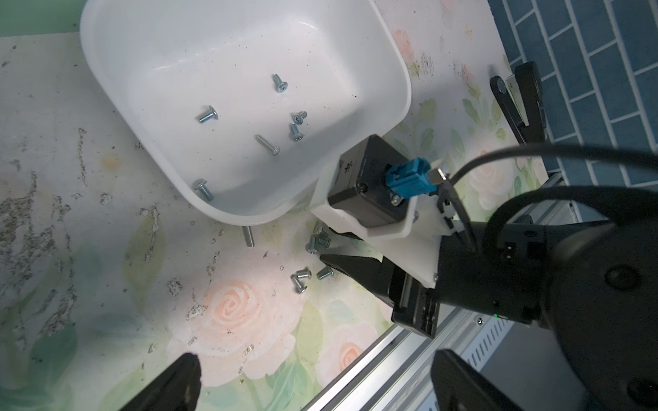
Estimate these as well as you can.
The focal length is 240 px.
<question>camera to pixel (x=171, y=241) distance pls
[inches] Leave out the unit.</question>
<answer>7.4</answer>
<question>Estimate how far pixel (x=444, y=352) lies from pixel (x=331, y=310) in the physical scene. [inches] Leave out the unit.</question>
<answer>7.1</answer>
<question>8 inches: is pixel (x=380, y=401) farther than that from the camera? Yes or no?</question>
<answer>yes</answer>
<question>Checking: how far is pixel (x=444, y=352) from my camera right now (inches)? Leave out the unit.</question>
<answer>3.3</answer>
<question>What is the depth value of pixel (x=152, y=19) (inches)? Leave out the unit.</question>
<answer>6.7</answer>
